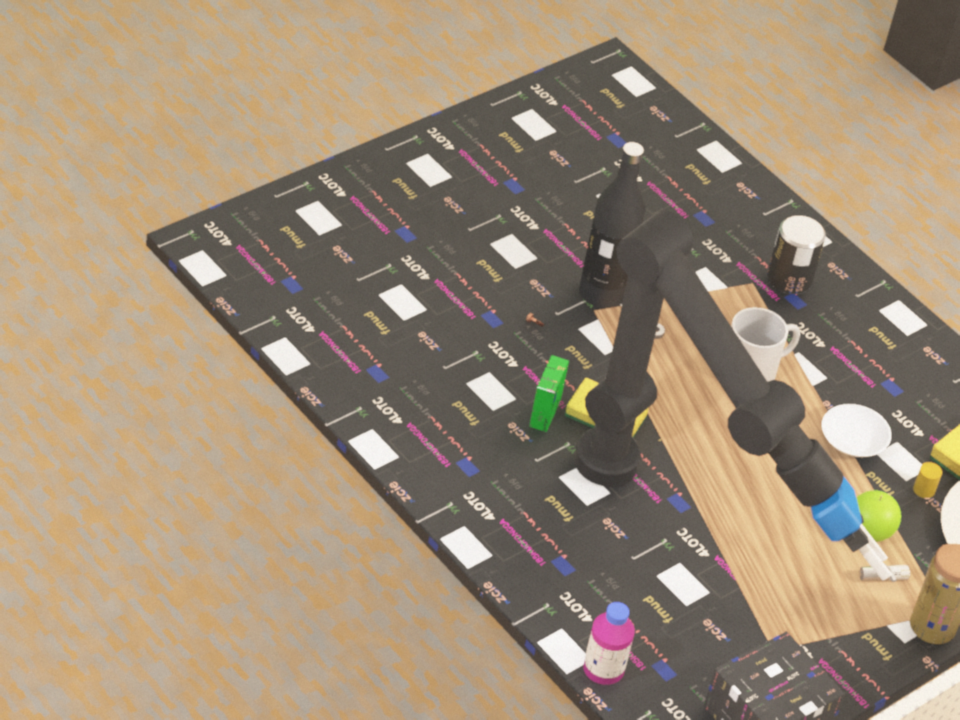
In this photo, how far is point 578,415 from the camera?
4101 mm

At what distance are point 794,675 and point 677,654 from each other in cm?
18.8

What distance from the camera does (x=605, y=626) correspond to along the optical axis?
12.154 ft

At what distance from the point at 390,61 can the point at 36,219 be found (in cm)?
90.7

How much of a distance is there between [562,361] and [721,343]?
0.447 m

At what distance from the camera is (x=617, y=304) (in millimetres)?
4293

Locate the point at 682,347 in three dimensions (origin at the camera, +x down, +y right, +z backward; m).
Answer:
(-0.019, 0.316, -4.248)

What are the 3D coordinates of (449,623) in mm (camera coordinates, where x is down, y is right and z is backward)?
(464, -54, -4797)

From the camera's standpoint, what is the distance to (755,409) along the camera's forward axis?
363.4cm

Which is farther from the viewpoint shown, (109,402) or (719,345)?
(109,402)

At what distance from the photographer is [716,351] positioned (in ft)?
12.059

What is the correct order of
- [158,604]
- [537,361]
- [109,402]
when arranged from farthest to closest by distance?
[109,402] > [158,604] > [537,361]

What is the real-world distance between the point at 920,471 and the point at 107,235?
1953mm

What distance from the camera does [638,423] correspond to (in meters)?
4.094

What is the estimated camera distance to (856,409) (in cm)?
417.1

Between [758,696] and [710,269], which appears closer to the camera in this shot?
[758,696]

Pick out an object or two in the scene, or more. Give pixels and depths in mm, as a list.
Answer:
- bowl [856,430]: 4163 mm

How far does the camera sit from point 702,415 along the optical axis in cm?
415.1
